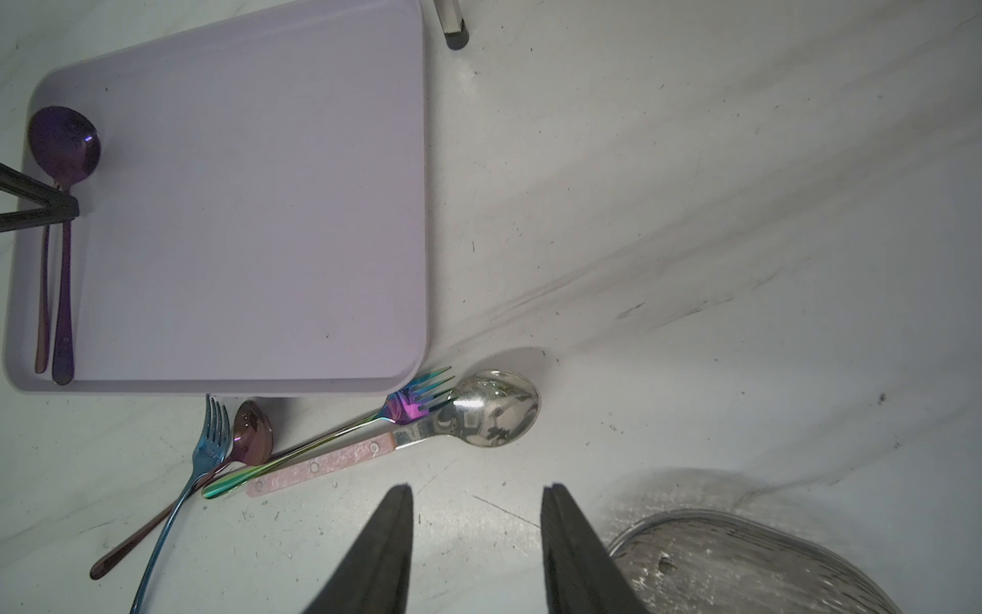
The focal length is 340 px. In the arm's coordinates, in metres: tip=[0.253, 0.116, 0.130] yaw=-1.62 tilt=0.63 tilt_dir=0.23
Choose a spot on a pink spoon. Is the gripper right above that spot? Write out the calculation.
Pink spoon: pixel (493, 406)
Going straight down, the gripper lands at: (516, 434)
Offset right in the image ≈ -0.012 m
Offset up in the image ≈ 0.013 m
Image right, in the arm's axes = (cos(yaw), sin(yaw)) = (cos(-1.62), sin(-1.62)) = (-0.049, -0.999)
Image up, in the arm's axes = (-sin(yaw), cos(yaw)) = (0.999, -0.049)
Move = offset right * image right + offset up * image up = -0.012 * (-0.049, -0.999) + 0.013 * (0.999, -0.049) = (0.014, 0.011) m
New position = tip + move = (0.253, 0.116) + (0.014, 0.011) = (0.267, 0.127) m
Distance to move = sqrt(0.014^2 + 0.011^2) = 0.018 m
Lined up (within 0.02 m)? 0.018 < 0.02, so yes
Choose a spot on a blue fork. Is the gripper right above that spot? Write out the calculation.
Blue fork: pixel (207, 452)
Going straight down, the gripper lands at: (516, 434)
Offset right in the image ≈ -0.222 m
Offset up in the image ≈ -0.026 m
Image right, in the arm's axes = (cos(yaw), sin(yaw)) = (cos(-1.62), sin(-1.62)) = (-0.049, -0.999)
Image up, in the arm's axes = (-sin(yaw), cos(yaw)) = (0.999, -0.049)
Move = offset right * image right + offset up * image up = -0.222 * (-0.049, -0.999) + (-0.026) * (0.999, -0.049) = (-0.015, 0.223) m
New position = tip + move = (0.253, 0.116) + (-0.015, 0.223) = (0.238, 0.339) m
Distance to move = sqrt((-0.015)^2 + 0.223^2) = 0.224 m
Lined up (within 0.02 m)? 0.224 >= 0.02, so no
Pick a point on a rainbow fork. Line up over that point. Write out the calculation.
Rainbow fork: pixel (408, 406)
Going straight down, the gripper lands at: (516, 434)
Offset right in the image ≈ -0.070 m
Offset up in the image ≈ 0.009 m
Image right, in the arm's axes = (cos(yaw), sin(yaw)) = (cos(-1.62), sin(-1.62)) = (-0.049, -0.999)
Image up, in the arm's axes = (-sin(yaw), cos(yaw)) = (0.999, -0.049)
Move = offset right * image right + offset up * image up = -0.070 * (-0.049, -0.999) + 0.009 * (0.999, -0.049) = (0.012, 0.069) m
New position = tip + move = (0.253, 0.116) + (0.012, 0.069) = (0.265, 0.185) m
Distance to move = sqrt(0.012^2 + 0.069^2) = 0.070 m
Lined up already (within 0.02 m)? 0.070 >= 0.02, so no
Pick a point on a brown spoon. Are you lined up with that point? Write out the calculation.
Brown spoon: pixel (252, 432)
Going straight down, the gripper lands at: (516, 434)
Offset right in the image ≈ -0.178 m
Offset up in the image ≈ -0.010 m
Image right, in the arm's axes = (cos(yaw), sin(yaw)) = (cos(-1.62), sin(-1.62)) = (-0.049, -0.999)
Image up, in the arm's axes = (-sin(yaw), cos(yaw)) = (0.999, -0.049)
Move = offset right * image right + offset up * image up = -0.178 * (-0.049, -0.999) + (-0.010) * (0.999, -0.049) = (-0.001, 0.178) m
New position = tip + move = (0.253, 0.116) + (-0.001, 0.178) = (0.252, 0.294) m
Distance to move = sqrt((-0.001)^2 + 0.178^2) = 0.178 m
Lined up (within 0.02 m)? 0.178 >= 0.02, so no
